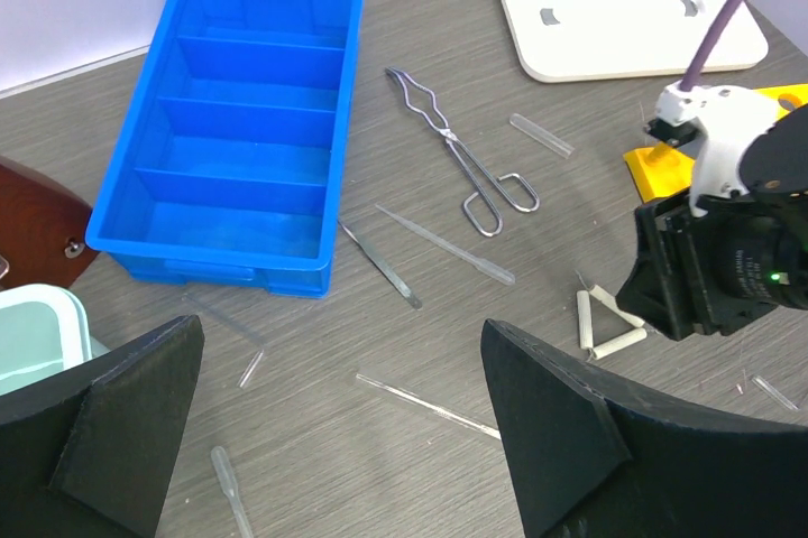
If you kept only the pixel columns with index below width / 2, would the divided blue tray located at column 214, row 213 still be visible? yes
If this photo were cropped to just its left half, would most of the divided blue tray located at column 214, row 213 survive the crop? yes
